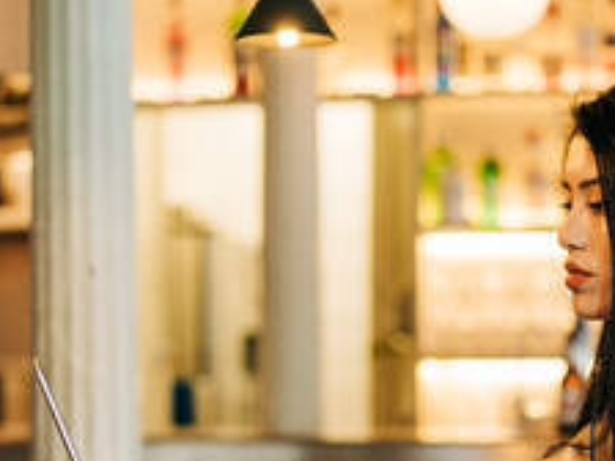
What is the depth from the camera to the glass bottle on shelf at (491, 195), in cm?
548.8
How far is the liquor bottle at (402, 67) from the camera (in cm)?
539.8
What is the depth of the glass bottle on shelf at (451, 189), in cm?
541.4
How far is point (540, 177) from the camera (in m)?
5.504
